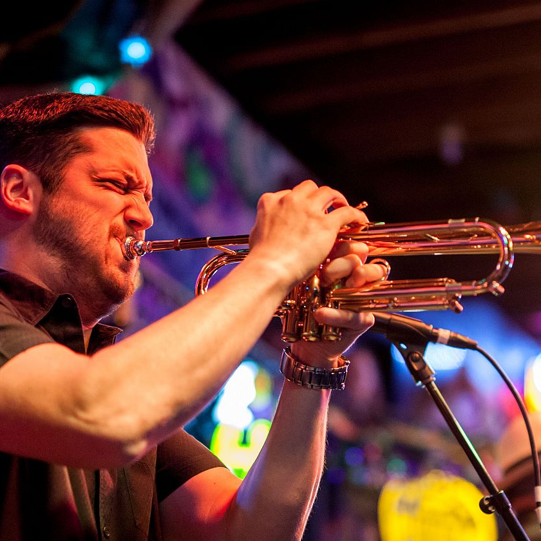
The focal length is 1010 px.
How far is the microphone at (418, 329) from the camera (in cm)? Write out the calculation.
Opposite edges: (374, 322), (475, 349)
Physical size across the line of sight ≈ 23.9 cm
Apparent size = √((475 - 374)² + (349 - 322)²) = 105 px
Distance from the camera = focal length · physical size / apparent size = 1010 · 23.9 / 105 = 229.9 cm
